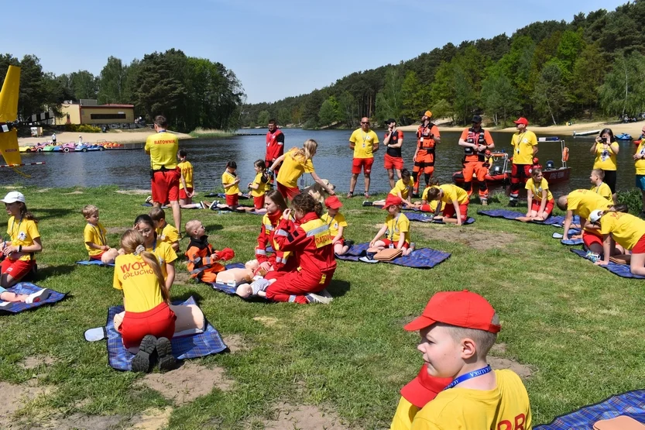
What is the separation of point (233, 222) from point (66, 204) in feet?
19.0

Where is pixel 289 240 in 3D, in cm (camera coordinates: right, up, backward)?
(-38, -30, -582)

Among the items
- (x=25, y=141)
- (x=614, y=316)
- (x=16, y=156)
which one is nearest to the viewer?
(x=614, y=316)

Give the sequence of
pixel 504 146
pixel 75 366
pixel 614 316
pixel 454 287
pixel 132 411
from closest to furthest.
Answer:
pixel 132 411, pixel 75 366, pixel 614 316, pixel 454 287, pixel 504 146

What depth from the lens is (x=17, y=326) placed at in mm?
5145

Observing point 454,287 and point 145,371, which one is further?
point 454,287

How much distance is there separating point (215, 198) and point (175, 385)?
36.2ft

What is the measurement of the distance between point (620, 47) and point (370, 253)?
274 ft

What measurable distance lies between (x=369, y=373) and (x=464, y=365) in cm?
243

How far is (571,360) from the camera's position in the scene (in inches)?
173

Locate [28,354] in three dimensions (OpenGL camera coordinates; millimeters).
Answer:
(-2696, -1277, -4551)

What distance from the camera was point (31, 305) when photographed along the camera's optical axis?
5586 millimetres

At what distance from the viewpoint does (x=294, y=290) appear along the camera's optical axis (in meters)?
5.86

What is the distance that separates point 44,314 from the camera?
5445 millimetres

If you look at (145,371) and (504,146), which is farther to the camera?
(504,146)

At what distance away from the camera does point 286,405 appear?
12.3ft

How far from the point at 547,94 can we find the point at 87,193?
222 feet

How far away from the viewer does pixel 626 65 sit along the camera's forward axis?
59.3m

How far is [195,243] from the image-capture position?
678cm

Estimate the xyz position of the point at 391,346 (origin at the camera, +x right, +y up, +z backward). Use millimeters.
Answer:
(650, -1241, -4684)

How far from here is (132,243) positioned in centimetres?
471

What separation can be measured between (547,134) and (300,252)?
6031cm

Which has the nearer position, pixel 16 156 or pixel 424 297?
pixel 424 297
